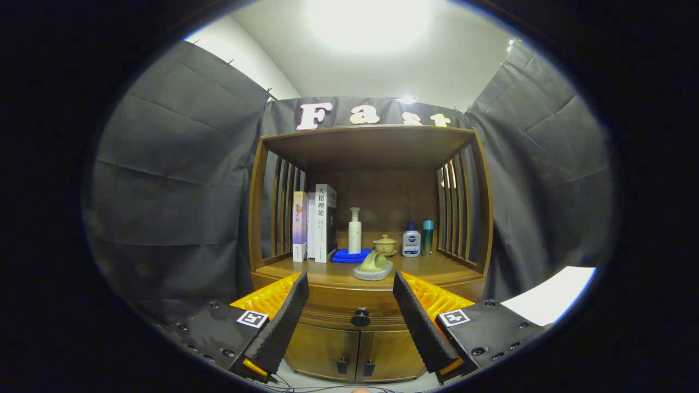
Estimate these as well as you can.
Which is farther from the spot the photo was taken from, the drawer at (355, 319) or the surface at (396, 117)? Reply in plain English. The surface at (396, 117) is the farther one.
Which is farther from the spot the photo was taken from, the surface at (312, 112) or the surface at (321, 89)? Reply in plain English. The surface at (321, 89) is the farther one.
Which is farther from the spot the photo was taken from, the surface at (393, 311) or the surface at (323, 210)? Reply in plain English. The surface at (323, 210) is the farther one.
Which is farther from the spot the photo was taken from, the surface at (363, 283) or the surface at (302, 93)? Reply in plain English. The surface at (302, 93) is the farther one.
